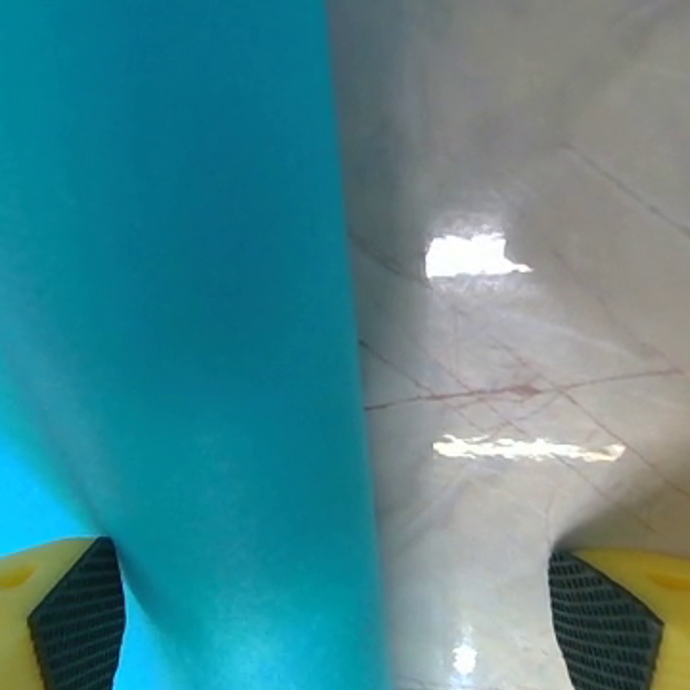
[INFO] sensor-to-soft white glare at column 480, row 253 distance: 6.7 centimeters.
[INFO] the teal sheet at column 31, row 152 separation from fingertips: 6.1 centimeters.
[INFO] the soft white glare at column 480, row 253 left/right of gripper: Right.
